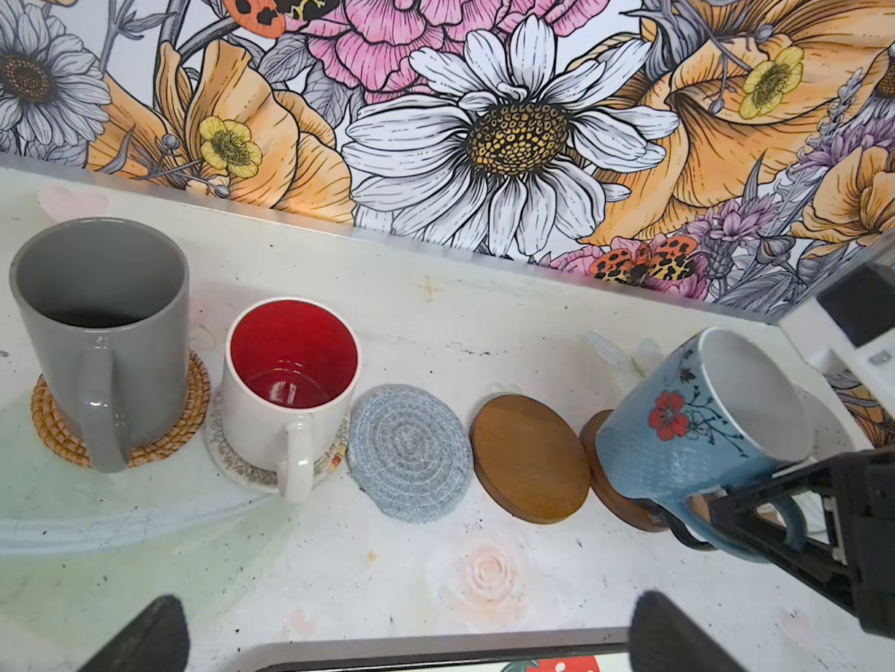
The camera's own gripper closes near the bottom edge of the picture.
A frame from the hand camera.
To be in line with the tan rattan coaster at 52,428, the fingertips should slide 23 cm to the left.
Along the tool axis, the grey-blue crochet coaster at 408,447 sits beyond the tool tip by 25 cm.
The side of the gripper that the blue cup at 709,425 is on is the right.
To be level with the brown disc coaster at 529,456, the gripper must still advance 27 cm.
The grey cup at 101,276 sits 29 cm from the gripper's fingertips.
To bring the tool in line with the brown disc coaster at 529,456, nudge it right.
